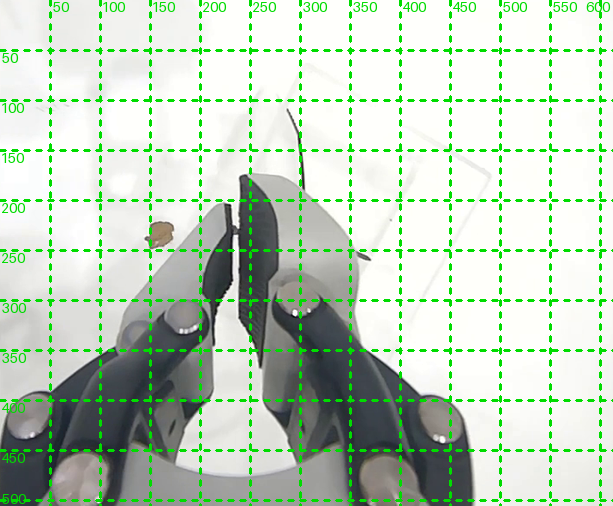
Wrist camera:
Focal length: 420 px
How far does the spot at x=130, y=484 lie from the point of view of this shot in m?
0.061 m.
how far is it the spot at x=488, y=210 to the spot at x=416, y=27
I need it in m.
0.110 m.
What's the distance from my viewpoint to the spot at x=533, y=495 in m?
0.341 m.
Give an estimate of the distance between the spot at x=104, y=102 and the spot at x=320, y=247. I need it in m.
0.127 m.
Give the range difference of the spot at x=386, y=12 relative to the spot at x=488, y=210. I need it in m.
-0.058 m.
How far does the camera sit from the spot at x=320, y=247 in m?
0.093 m.
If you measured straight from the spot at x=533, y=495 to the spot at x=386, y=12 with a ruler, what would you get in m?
0.342 m.
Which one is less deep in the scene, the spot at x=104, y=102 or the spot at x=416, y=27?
The spot at x=104, y=102.
